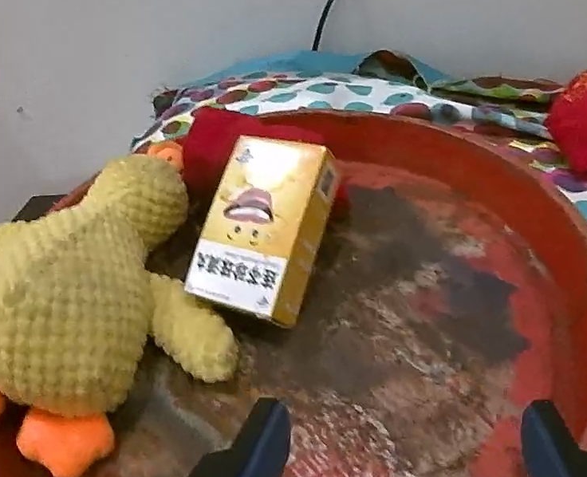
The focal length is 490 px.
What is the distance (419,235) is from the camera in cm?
27.9

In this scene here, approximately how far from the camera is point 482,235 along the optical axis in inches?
10.71

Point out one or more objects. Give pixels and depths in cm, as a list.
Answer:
- yellow plush duck (70, 284): 19.1 cm
- yellow medicine box (261, 228): 22.9 cm

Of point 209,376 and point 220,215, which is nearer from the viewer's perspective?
point 209,376

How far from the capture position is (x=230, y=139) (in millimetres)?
281

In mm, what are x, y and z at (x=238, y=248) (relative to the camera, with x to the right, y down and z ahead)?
(-26, 4, 229)

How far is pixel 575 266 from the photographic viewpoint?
0.210 meters

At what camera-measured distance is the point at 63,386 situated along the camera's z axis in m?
0.178

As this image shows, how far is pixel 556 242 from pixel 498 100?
0.737ft

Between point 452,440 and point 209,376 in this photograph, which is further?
point 209,376

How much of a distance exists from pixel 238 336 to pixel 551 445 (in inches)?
6.98

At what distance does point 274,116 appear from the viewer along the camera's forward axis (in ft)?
1.136

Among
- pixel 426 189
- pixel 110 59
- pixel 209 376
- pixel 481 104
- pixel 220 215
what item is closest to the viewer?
pixel 209 376

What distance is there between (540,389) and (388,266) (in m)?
0.106

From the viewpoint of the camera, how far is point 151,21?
499mm

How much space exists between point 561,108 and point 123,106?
0.495m

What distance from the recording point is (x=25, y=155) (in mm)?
674

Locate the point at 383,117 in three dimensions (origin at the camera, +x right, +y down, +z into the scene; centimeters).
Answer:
(5.9, -8.3, 32.5)
